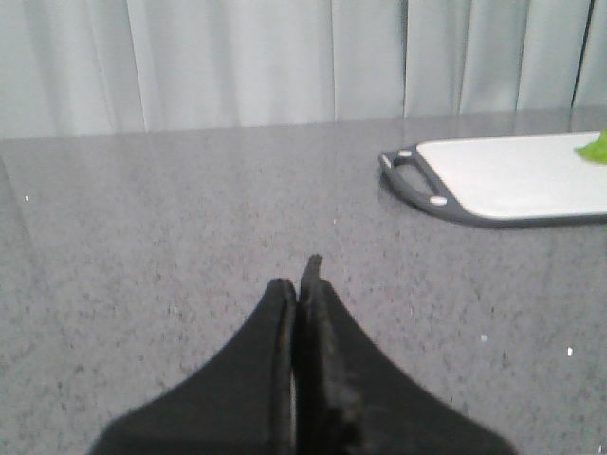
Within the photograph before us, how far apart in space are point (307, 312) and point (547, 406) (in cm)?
16.9

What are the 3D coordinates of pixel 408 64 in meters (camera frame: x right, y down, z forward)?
(0.165, -0.224, 0.740)

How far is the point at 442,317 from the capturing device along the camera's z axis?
0.28 meters

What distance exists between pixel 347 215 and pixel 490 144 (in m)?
0.27

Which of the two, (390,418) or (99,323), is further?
(99,323)

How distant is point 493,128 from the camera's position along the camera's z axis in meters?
0.69

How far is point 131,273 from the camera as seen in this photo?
1.151ft

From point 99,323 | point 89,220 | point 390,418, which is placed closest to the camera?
point 390,418

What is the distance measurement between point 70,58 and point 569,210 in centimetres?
71.3

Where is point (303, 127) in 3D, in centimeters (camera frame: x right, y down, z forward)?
(-0.1, -12.9, 75.8)

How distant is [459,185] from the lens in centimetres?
46.4

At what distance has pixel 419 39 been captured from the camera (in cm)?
72.5

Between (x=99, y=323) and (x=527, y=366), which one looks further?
(x=99, y=323)

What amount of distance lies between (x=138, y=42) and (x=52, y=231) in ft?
1.32

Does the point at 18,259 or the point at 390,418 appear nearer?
the point at 390,418

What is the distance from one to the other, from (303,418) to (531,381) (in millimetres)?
184

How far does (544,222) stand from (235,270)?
10.01 inches

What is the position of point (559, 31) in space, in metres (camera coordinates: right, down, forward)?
(0.398, -0.273, 0.732)

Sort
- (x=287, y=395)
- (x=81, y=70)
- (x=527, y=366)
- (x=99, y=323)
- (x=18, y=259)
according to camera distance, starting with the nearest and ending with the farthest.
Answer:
(x=287, y=395) < (x=527, y=366) < (x=99, y=323) < (x=18, y=259) < (x=81, y=70)

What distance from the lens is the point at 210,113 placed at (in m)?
0.77

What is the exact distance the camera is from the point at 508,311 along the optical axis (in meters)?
0.28

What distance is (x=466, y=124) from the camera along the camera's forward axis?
2.338 ft

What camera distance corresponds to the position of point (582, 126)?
0.67 m
